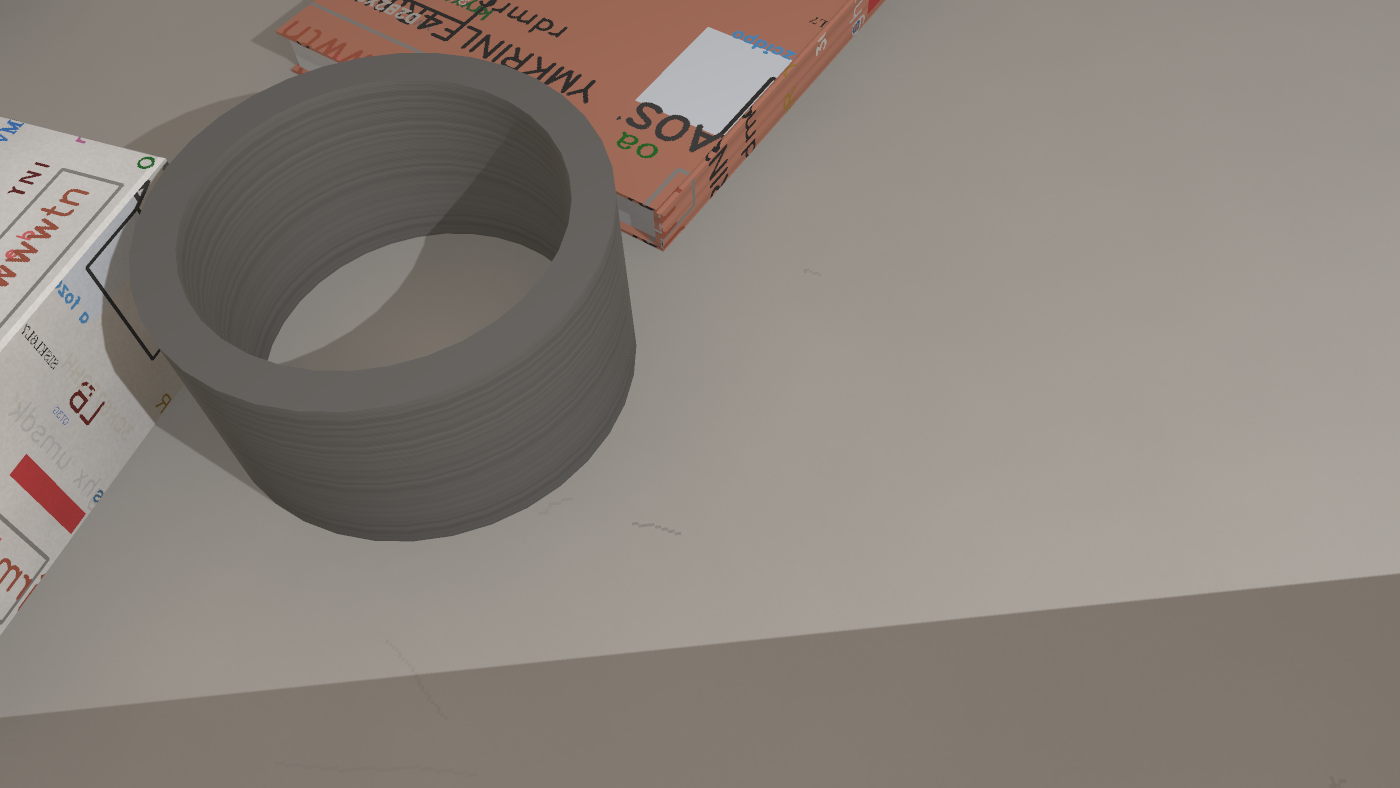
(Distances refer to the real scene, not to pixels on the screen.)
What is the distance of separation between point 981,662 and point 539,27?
0.197m

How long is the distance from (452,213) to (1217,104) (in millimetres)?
198

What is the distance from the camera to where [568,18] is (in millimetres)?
308

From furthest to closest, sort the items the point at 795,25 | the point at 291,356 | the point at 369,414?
the point at 795,25
the point at 291,356
the point at 369,414

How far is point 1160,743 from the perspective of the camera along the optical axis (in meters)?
0.208

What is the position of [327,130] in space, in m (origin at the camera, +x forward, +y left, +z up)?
(0.250, 0.081, 0.057)

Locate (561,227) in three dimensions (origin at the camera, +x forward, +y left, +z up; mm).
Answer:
(260, 31, 37)

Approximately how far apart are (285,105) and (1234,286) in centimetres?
21.4

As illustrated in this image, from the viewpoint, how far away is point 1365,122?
0.968 feet

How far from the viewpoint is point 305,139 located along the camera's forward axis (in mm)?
249

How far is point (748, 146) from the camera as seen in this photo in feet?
0.963

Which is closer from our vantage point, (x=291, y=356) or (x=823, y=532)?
(x=823, y=532)

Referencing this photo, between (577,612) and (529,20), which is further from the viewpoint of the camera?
(529,20)

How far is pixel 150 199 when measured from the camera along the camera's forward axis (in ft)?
0.746

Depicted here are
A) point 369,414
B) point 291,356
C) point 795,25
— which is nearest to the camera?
point 369,414

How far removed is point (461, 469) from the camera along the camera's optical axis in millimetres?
219

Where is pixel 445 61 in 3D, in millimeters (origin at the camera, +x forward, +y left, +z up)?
(248, 55, 71)

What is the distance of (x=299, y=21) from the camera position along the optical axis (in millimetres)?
311

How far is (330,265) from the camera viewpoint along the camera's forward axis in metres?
0.277

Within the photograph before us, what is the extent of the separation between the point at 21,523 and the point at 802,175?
18.9 cm

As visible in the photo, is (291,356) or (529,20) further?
(529,20)

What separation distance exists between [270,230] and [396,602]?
0.089 meters

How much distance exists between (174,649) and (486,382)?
86 millimetres
